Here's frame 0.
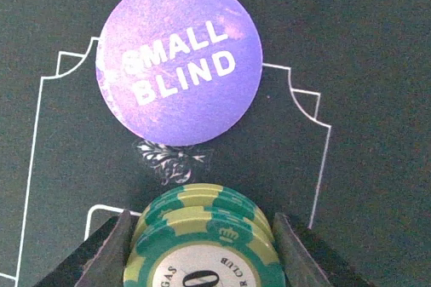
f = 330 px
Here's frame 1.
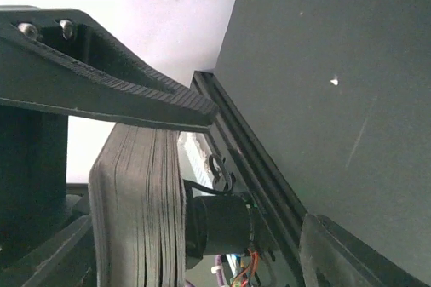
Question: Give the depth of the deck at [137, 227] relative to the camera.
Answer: It's roughly 75 millimeters from the lens.

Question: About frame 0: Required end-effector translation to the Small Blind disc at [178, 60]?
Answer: 7 millimeters left, 45 millimeters up and 19 millimeters forward, gripper frame.

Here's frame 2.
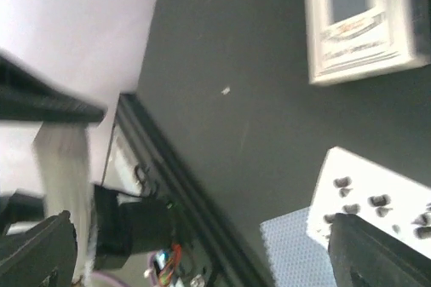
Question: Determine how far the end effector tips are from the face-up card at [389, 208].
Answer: Around 153 millimeters to the face-up card at [389, 208].

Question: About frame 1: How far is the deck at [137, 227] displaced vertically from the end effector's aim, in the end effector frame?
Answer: About 16 millimeters up.

